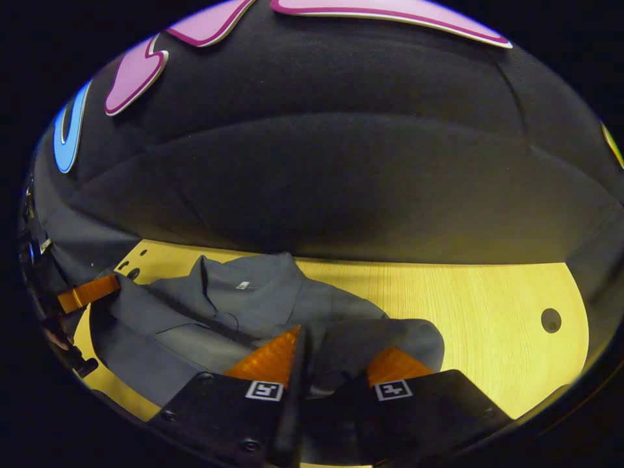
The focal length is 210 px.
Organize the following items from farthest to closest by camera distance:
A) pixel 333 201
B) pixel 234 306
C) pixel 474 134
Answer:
pixel 234 306
pixel 333 201
pixel 474 134

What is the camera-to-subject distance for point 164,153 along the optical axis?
0.555 ft

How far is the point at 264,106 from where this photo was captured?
12.2 cm

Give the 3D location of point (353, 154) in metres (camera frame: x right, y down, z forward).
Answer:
(0.032, -0.071, 0.150)

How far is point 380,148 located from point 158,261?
52.5cm

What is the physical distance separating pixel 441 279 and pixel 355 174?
216mm

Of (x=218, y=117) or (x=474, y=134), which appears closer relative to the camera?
(x=474, y=134)

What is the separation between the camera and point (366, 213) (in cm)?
20.8

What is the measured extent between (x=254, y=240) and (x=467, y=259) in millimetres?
325

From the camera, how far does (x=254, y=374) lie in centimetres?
7.5

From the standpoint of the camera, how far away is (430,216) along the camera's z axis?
0.622 feet

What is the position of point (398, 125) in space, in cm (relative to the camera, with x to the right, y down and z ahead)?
(6.0, -8.7, 11.9)

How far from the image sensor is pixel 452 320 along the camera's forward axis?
0.639 feet

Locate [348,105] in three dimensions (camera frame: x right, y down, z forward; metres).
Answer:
(0.023, -0.099, 0.114)

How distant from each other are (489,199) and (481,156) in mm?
60

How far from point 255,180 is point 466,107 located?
0.646ft

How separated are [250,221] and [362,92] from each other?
21.0 centimetres

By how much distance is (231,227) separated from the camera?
284mm

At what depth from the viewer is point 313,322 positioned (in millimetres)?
227

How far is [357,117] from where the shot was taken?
0.398 feet

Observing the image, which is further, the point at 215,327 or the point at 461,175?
the point at 215,327

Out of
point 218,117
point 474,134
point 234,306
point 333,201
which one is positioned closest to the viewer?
point 474,134

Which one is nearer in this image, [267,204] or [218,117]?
[218,117]
